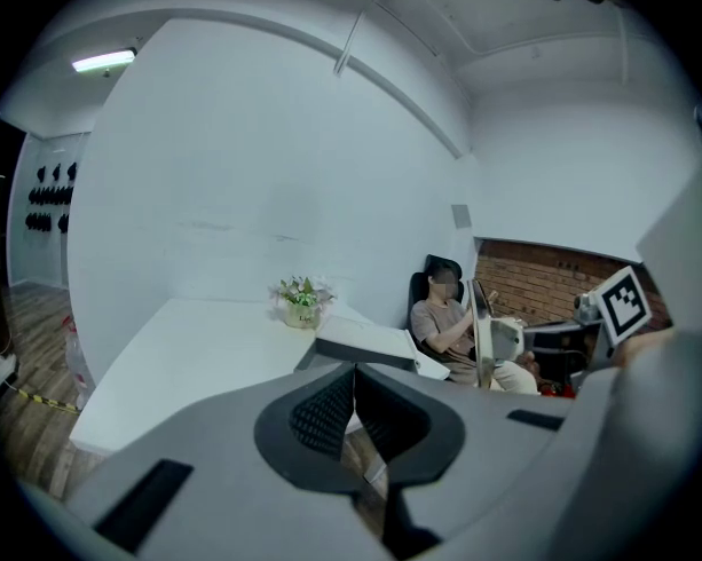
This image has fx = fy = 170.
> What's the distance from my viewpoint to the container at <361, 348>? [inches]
~15.2 inches
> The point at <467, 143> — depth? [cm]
~126.8 centimetres
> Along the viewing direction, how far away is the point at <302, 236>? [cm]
~74.1 centimetres
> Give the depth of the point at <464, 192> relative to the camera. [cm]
~136.7 centimetres
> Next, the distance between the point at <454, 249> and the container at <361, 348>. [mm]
~1482 millimetres
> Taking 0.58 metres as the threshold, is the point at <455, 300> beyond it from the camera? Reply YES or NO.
YES
